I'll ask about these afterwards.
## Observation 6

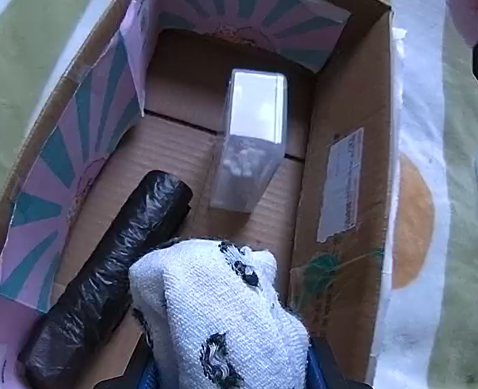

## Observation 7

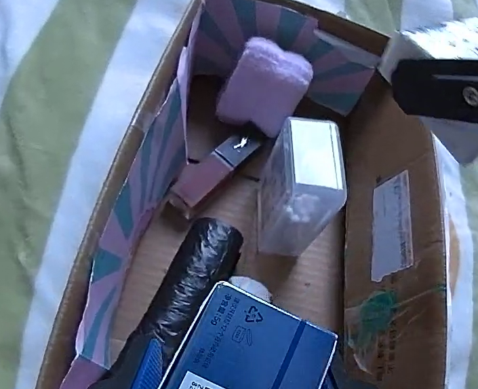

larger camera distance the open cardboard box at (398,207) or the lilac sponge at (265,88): the lilac sponge
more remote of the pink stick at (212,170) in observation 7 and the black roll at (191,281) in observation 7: the pink stick
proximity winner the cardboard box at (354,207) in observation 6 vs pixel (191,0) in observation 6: the cardboard box at (354,207) in observation 6
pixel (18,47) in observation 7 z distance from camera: 29.1cm
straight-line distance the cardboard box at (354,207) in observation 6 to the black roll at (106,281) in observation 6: 14.1cm
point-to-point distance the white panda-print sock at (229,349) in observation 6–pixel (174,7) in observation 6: 27.2cm
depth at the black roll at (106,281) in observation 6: 22.1cm
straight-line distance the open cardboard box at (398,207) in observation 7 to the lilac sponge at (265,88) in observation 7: 11.7cm
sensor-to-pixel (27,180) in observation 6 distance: 16.7cm
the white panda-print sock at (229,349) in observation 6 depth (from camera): 9.7cm
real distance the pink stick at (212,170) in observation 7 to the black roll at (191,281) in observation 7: 8.0cm
